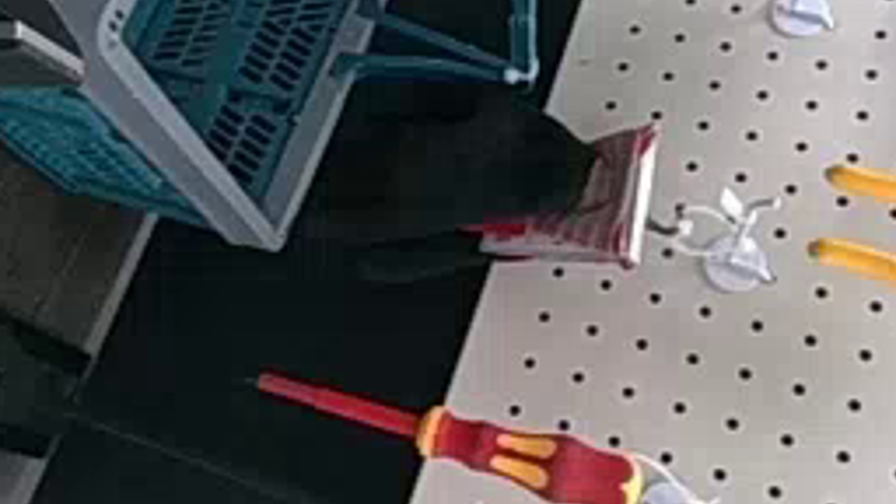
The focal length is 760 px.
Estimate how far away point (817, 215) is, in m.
0.442
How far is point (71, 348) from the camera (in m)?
0.522
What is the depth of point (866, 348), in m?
0.417
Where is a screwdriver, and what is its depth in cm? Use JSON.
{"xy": [568, 474], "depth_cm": 33.0}
